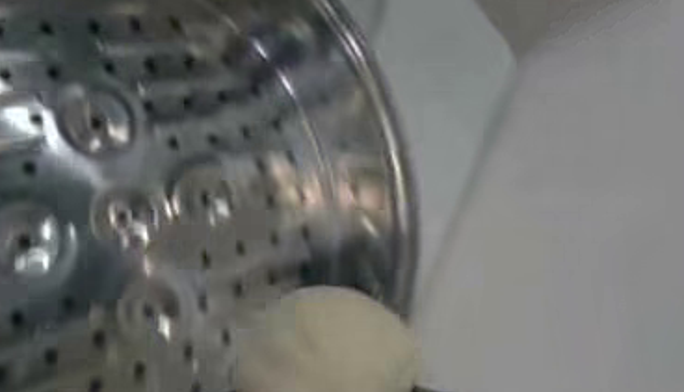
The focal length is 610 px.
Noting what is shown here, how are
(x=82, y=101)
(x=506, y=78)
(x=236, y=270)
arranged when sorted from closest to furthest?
(x=82, y=101), (x=236, y=270), (x=506, y=78)

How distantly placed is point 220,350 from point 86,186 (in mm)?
117

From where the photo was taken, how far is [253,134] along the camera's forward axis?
1.265 ft

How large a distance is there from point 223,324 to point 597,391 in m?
0.285

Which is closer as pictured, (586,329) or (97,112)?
(97,112)

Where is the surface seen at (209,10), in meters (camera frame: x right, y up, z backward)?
(-0.081, 0.110, -0.377)

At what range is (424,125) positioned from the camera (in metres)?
0.703

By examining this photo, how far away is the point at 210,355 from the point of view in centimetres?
33.9

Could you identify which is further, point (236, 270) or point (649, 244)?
point (649, 244)

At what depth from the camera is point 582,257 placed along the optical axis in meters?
0.549

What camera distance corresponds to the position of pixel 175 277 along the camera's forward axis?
0.336 m

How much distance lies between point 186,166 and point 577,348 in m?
0.337

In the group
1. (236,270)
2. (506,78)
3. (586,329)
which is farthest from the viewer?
(506,78)

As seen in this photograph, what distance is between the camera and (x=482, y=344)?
554 mm

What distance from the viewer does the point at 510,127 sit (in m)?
0.760

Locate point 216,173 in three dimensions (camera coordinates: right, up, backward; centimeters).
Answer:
(-7.5, 1.3, -36.5)

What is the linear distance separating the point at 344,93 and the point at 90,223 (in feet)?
0.539

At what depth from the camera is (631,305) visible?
48.3 centimetres

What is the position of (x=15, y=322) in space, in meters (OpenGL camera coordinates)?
(-0.158, -0.060, -0.280)

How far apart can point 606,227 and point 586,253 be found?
30 mm

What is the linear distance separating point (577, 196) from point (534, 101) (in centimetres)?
19.0

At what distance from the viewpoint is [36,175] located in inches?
11.81

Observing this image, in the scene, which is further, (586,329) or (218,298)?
(586,329)
